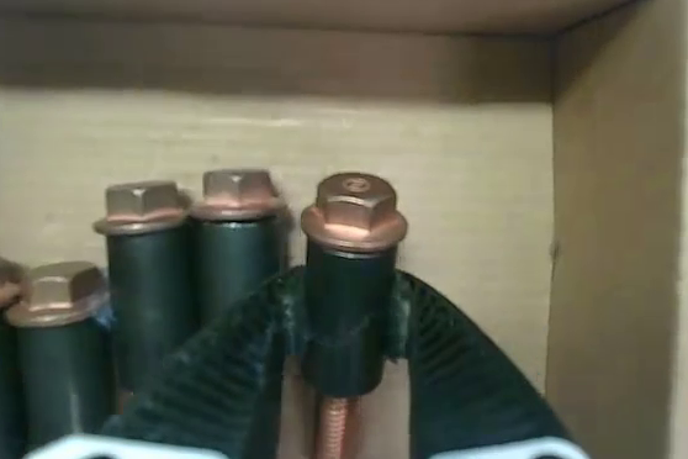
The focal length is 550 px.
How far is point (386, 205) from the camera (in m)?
0.105
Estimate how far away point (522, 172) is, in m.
0.137
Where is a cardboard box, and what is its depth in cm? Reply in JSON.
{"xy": [528, 98], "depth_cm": 13.6}
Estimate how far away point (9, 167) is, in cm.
13.0
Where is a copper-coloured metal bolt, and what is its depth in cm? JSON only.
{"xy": [139, 207], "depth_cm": 11.4}
